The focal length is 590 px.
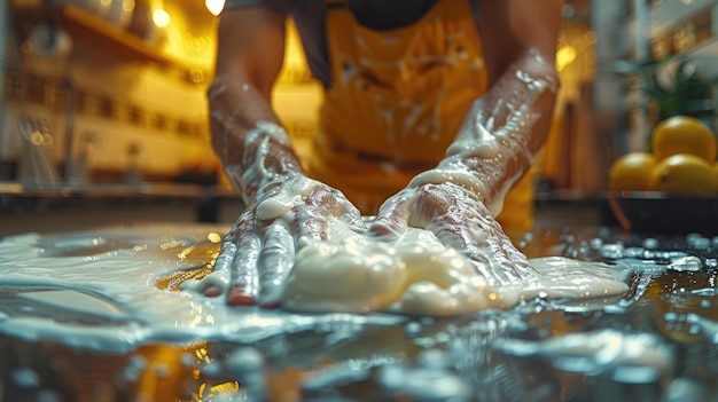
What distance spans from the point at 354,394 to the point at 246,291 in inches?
6.8

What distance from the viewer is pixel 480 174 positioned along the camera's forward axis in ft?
2.16

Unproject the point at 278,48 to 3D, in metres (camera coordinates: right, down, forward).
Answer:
(-0.14, -0.27, 1.04)

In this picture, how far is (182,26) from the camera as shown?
11.3 ft

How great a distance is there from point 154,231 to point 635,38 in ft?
7.08

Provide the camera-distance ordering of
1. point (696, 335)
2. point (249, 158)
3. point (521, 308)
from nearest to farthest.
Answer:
point (696, 335) < point (521, 308) < point (249, 158)

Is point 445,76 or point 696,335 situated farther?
point 445,76

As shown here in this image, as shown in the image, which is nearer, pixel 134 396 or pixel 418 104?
pixel 134 396

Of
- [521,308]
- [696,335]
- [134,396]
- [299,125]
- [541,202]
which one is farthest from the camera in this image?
[299,125]

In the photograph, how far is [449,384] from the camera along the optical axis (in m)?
0.25

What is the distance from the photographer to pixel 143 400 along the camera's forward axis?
0.76 ft

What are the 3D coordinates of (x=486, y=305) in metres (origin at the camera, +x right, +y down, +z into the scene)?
(0.08, 0.07, 0.38)

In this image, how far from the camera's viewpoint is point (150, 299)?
15.7 inches

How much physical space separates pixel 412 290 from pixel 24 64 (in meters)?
2.16

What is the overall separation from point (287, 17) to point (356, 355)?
93 cm

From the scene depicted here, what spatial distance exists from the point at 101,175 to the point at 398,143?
178 cm

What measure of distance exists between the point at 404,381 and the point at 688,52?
2016 mm

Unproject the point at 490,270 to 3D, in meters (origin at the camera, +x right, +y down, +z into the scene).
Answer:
(0.10, 0.05, 0.44)

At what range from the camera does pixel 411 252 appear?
0.38 metres

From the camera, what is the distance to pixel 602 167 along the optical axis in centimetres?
272

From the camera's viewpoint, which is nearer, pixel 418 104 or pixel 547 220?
pixel 418 104

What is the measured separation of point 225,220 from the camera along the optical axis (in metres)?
2.01

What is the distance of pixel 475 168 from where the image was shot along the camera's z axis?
2.17ft
